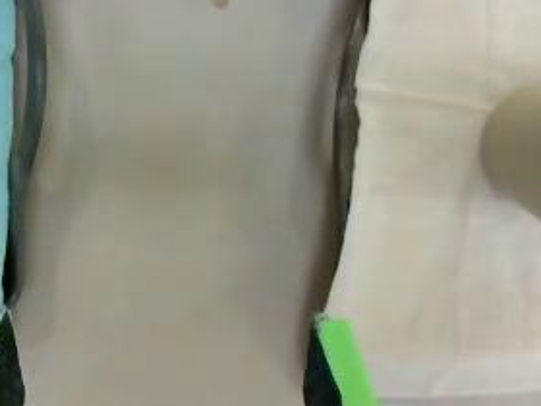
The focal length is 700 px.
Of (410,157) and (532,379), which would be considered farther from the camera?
(532,379)

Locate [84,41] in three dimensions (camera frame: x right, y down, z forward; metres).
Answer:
(-0.102, -0.089, 0.370)

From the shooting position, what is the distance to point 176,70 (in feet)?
1.250

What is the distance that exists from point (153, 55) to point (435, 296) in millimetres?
220

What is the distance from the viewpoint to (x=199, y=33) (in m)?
0.378

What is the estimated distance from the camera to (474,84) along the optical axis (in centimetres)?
39.7

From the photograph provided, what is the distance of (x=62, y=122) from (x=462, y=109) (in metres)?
0.230

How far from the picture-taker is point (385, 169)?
392 mm

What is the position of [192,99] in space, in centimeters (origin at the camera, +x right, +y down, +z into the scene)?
(-4.3, -5.8, 38.6)

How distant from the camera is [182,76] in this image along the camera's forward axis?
382 mm

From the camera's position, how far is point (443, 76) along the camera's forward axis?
0.391 m

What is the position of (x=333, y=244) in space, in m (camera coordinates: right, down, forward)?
(0.038, 0.025, 0.418)

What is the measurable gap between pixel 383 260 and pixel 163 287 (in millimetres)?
130

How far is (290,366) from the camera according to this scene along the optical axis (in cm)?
43.4

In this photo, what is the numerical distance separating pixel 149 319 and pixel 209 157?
10.5 cm

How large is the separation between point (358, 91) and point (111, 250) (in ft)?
0.549

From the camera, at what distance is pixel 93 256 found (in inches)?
15.73

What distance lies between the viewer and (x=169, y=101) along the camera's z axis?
15.13 inches

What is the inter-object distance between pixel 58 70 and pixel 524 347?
13.20 inches

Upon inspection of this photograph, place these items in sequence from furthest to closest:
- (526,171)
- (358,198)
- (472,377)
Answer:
(472,377)
(358,198)
(526,171)

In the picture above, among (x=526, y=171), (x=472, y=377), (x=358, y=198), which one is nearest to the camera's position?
(x=526, y=171)

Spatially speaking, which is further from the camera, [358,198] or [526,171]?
[358,198]
